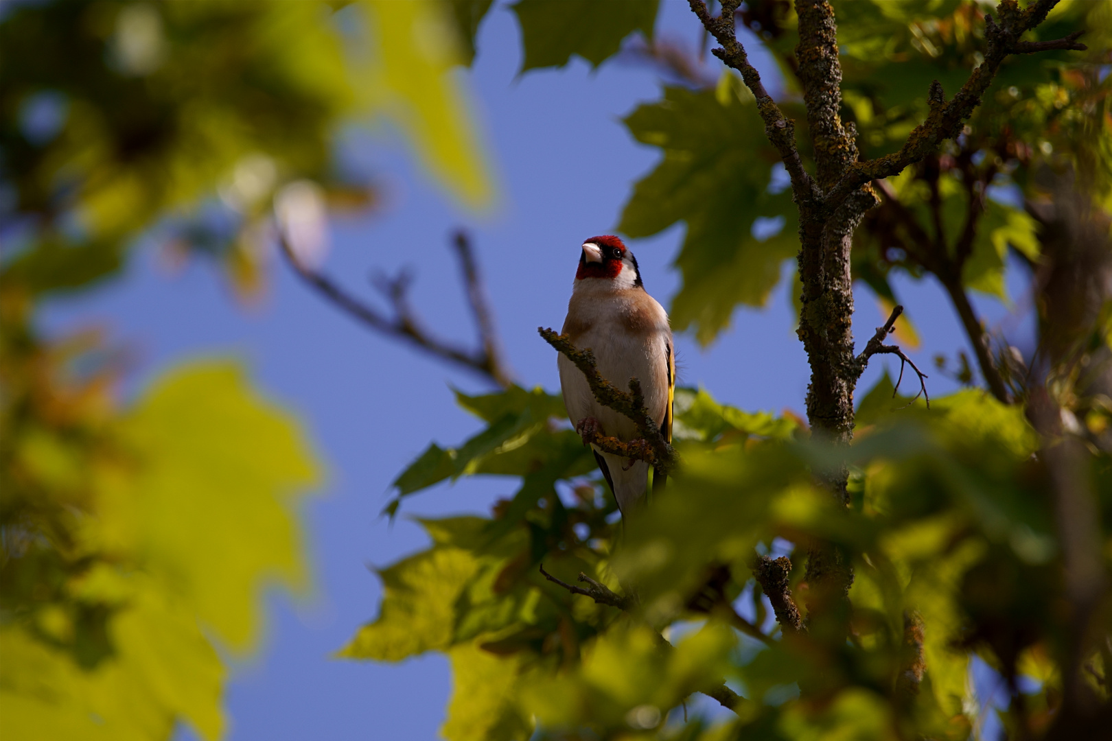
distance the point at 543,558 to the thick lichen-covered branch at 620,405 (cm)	9
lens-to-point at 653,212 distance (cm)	65
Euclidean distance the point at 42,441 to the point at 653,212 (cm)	37
